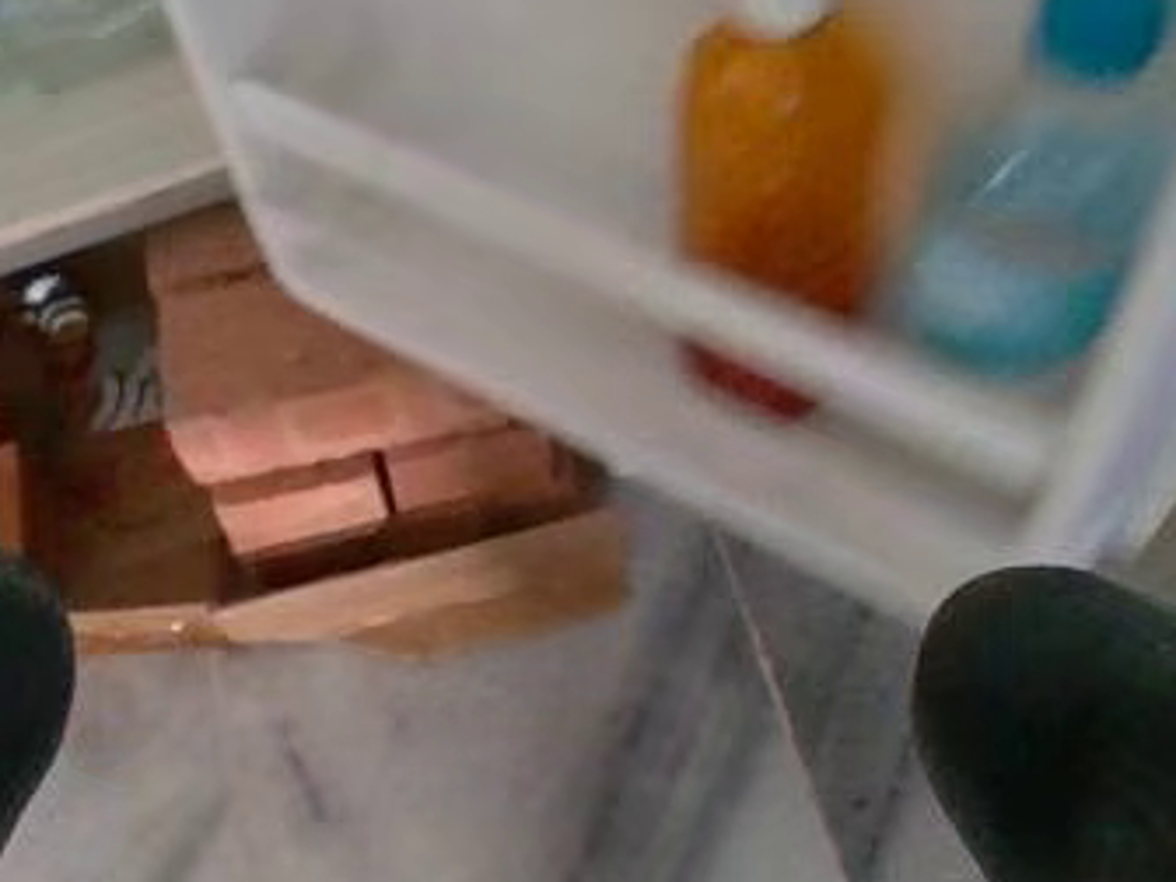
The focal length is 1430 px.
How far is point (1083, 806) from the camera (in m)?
0.08
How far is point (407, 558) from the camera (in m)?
0.82
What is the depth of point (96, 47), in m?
0.76
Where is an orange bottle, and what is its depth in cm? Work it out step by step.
Pixel: (789, 96)
Opposite edges: (682, 113), (885, 121)
Span in the image = sqrt((885 - 682)^2 + (121 - 113)^2) = 203 px
Actual span: about 6.0 cm
Depth = focal length * actual span / span in the image = 1430 * 6.0 / 203 = 42.3 cm
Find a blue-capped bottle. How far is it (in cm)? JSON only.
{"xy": [1037, 225], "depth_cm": 38.9}
